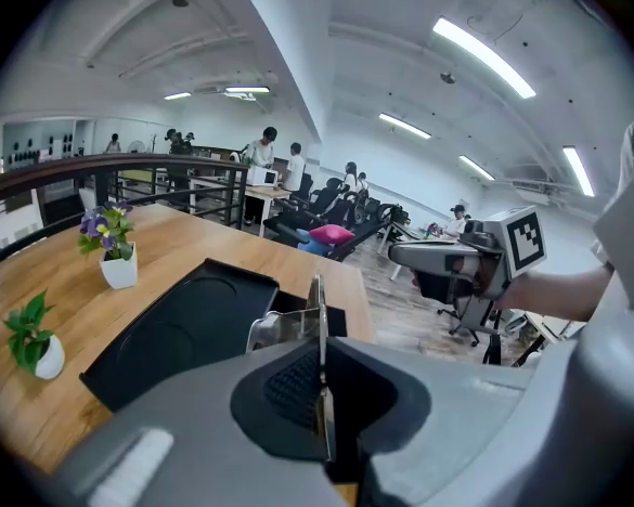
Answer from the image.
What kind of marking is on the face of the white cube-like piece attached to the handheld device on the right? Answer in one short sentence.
It has a black-and-white pattern of squares, like a fiducial marker.
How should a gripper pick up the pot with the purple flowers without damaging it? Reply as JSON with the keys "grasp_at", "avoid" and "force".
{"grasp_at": "the sides of the white pot", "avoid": "the petals and leaves", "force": "gentle but firm, keeping the pot upright"}
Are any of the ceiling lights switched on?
Yes, several are lit.
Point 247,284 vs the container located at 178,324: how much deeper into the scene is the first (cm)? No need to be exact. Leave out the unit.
10
